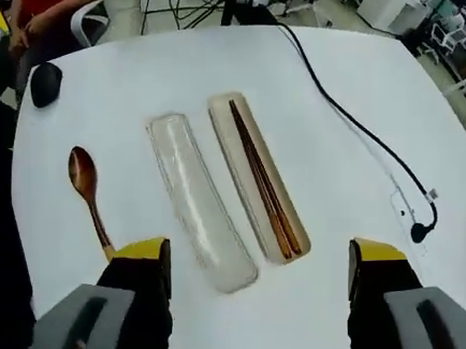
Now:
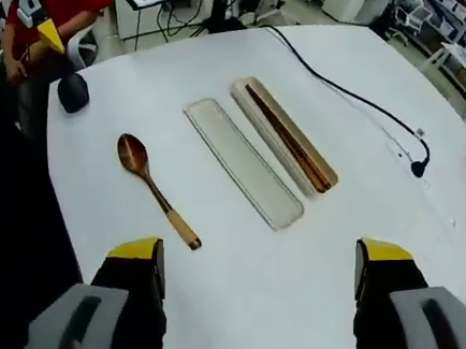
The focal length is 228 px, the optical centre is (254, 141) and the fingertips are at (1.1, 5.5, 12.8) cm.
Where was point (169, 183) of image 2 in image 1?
[112, 215]
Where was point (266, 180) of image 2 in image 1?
[222, 233]
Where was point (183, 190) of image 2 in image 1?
[125, 225]
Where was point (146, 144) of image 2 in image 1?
[96, 163]
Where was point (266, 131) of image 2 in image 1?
[240, 170]
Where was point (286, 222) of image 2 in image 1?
[232, 287]
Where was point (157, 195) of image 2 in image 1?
[97, 226]
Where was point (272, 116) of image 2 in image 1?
[249, 151]
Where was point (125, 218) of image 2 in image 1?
[67, 241]
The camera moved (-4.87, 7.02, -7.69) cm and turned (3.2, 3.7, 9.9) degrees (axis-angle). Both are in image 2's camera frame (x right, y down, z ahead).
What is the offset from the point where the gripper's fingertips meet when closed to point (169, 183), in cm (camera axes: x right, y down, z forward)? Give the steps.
In image 1: (112, 215)
Lens distortion: too large to triangulate
Estimated depth ≈ 28.0 cm
Right of the camera ≈ -11.2 cm
Down from the camera ≈ 5.6 cm
From the fingertips = (right, down, depth) − fingertips = (-11.2, 5.6, 28.0) − (1.1, 5.5, 12.8) = (-12.3, 0.1, 15.2) cm
Would the fingertips close on that exact spot? no
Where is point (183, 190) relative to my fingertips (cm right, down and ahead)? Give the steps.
In image 1: (125, 225)
Lens distortion: too large to triangulate
Estimated depth ≈ 27.9 cm
Right of the camera ≈ -9.3 cm
Down from the camera ≈ 6.4 cm
From the fingertips = (right, down, depth) − fingertips = (-9.3, 6.4, 27.9) − (1.1, 5.5, 12.8) = (-10.4, 0.9, 15.1) cm
Would the fingertips close on that exact spot? no
